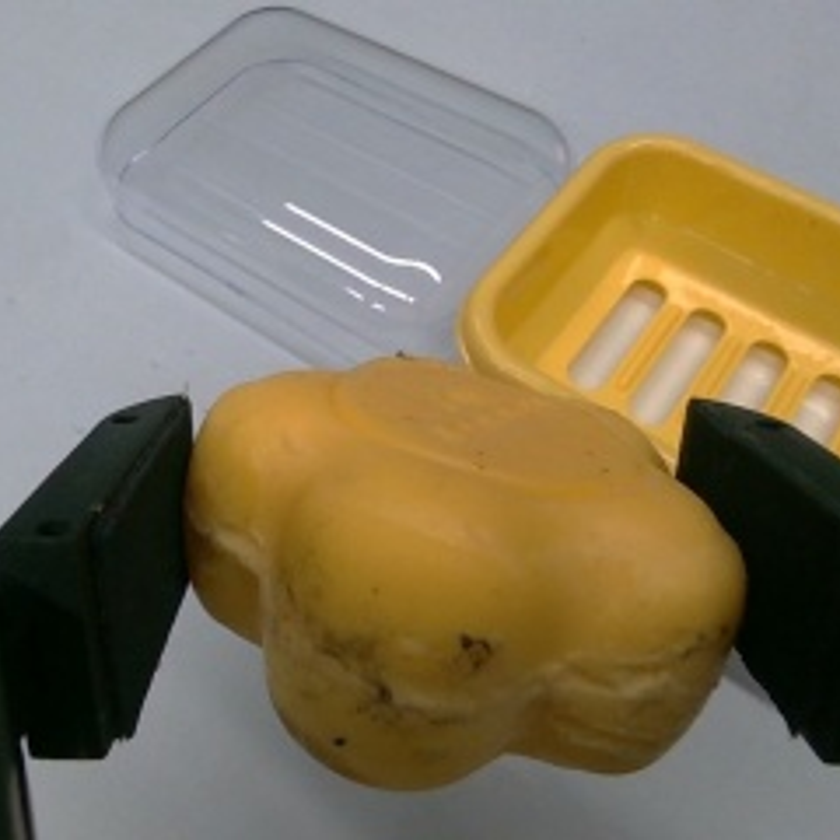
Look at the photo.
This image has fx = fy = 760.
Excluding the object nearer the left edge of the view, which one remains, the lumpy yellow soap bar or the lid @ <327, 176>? the lumpy yellow soap bar
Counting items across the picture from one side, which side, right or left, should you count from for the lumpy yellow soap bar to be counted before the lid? right
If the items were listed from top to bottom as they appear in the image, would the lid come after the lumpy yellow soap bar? no
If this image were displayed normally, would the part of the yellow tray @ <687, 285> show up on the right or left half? right
